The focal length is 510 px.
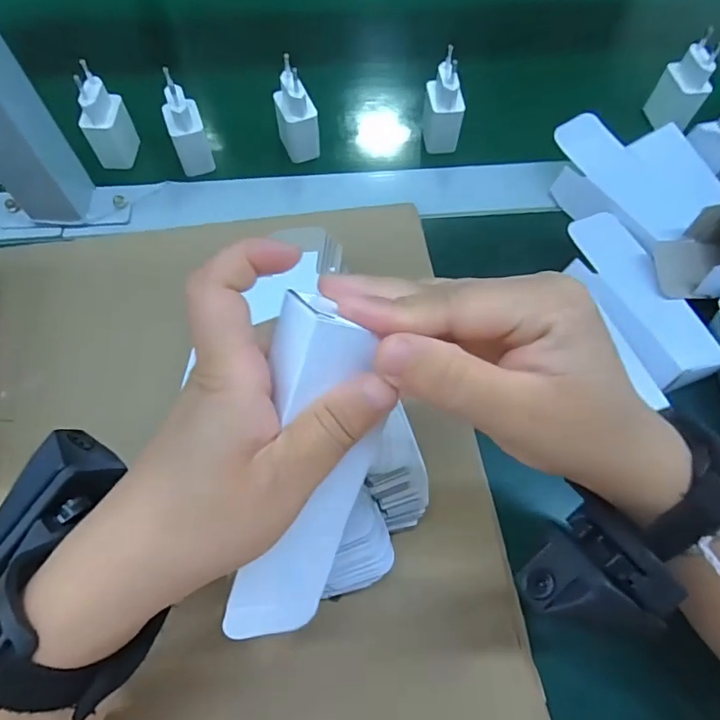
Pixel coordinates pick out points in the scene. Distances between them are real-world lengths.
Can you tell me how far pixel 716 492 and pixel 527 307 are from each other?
0.103 meters

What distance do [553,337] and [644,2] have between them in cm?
247.5

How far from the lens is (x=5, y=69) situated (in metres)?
0.318

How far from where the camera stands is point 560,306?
16.4 centimetres

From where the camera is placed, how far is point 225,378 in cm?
16.3

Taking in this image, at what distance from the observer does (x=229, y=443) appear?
0.157 metres

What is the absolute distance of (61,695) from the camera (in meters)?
0.163

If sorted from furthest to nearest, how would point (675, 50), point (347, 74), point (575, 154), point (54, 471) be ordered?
1. point (675, 50)
2. point (347, 74)
3. point (575, 154)
4. point (54, 471)

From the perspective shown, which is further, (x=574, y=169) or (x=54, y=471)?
(x=574, y=169)

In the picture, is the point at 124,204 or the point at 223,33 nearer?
the point at 124,204

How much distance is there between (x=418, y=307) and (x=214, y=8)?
2.595 ft

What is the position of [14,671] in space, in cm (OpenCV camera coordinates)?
(-10.6, 9.5, 15.8)

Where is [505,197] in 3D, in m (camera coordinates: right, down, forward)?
(0.120, -0.135, 0.426)

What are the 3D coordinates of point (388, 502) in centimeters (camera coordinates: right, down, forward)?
(1.5, 7.8, 28.0)

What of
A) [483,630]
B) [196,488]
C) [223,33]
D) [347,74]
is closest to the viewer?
[196,488]

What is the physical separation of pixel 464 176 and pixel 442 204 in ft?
0.150

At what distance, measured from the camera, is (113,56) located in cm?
69.2

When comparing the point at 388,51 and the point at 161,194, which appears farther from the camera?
the point at 388,51

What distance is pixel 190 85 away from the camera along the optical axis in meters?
0.796

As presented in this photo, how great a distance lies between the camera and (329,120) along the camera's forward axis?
1008 millimetres

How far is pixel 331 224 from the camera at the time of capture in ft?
1.337

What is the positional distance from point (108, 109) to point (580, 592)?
18.34 inches

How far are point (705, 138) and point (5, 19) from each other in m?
0.717
